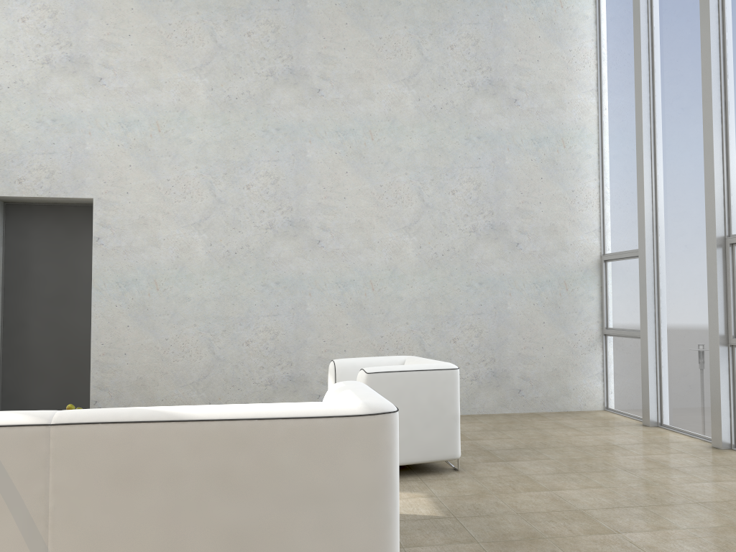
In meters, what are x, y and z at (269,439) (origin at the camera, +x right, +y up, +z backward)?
(-0.37, -0.62, -2.41)

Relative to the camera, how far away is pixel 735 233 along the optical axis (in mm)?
4845

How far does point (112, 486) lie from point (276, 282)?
389cm

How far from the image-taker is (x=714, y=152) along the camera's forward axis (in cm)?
492

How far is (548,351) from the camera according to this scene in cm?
656

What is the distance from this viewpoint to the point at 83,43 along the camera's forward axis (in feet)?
19.5

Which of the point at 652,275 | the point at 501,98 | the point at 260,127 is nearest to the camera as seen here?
the point at 652,275

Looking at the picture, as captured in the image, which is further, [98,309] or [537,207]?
[537,207]

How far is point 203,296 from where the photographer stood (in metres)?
6.03

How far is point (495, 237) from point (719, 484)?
127 inches

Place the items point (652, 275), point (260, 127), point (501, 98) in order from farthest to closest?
point (501, 98)
point (260, 127)
point (652, 275)

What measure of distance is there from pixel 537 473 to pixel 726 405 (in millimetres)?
1772

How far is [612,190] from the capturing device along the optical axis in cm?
655

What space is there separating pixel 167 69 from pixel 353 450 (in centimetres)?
484

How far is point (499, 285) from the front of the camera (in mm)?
6508

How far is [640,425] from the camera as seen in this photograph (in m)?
5.78

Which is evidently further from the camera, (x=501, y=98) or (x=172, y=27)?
(x=501, y=98)

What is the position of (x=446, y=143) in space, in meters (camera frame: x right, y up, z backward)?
(0.80, 1.35, -6.48)

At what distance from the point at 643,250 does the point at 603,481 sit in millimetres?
2621

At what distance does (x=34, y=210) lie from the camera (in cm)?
615

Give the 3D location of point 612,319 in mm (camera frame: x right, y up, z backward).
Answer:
(2512, -446, -6543)

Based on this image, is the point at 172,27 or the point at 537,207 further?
the point at 537,207

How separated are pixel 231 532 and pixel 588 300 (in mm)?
5173
